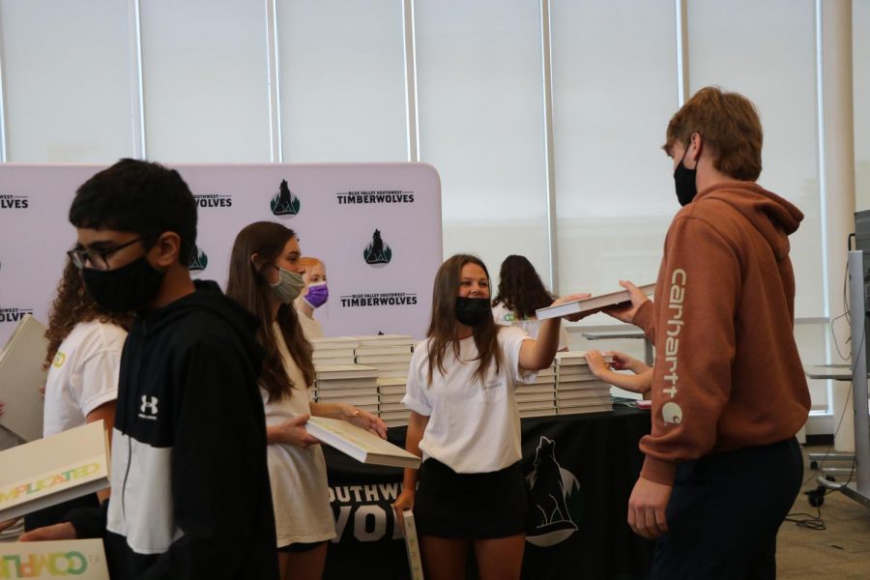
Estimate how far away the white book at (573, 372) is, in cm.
358.6
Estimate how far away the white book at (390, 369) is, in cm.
365.6
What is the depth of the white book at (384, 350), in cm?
365.6
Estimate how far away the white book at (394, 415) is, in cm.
346.1
